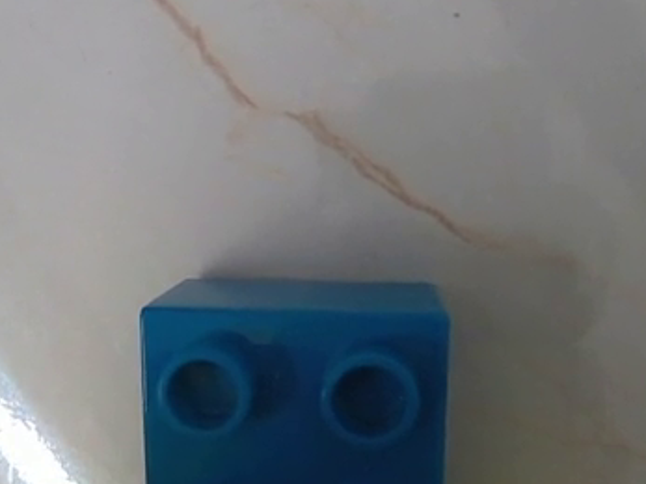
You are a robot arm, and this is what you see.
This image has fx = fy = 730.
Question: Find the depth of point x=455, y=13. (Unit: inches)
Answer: 3.4 inches

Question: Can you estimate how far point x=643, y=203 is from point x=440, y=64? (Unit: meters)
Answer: 0.028 meters

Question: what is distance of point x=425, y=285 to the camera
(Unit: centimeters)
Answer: 8.8 centimeters

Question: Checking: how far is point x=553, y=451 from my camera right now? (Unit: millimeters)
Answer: 90 millimeters

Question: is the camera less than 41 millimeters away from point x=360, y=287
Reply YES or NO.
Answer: NO

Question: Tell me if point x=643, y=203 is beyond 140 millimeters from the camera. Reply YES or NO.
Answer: NO

